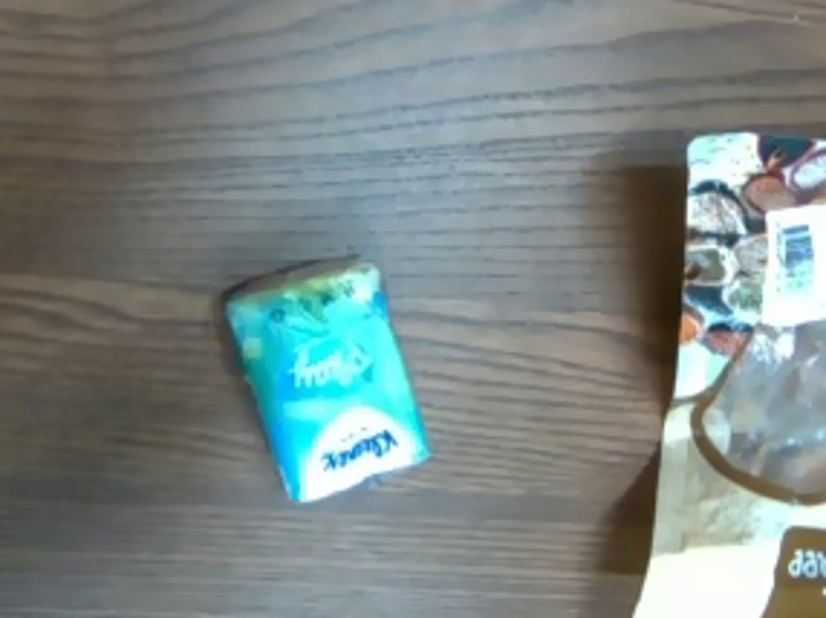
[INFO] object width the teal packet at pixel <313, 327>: 0.049 m.
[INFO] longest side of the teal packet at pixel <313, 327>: 0.076 m.
